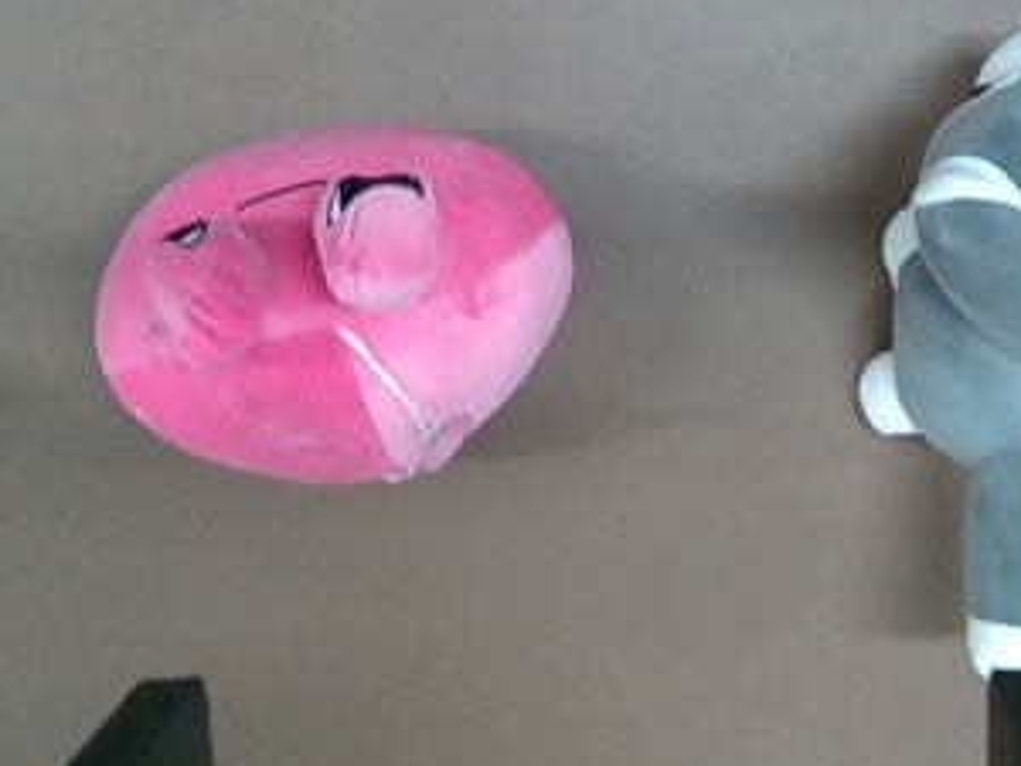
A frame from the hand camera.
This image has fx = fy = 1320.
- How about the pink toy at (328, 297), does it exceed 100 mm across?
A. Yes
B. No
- A.
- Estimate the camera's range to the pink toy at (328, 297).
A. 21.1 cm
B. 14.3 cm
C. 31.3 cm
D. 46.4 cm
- D.
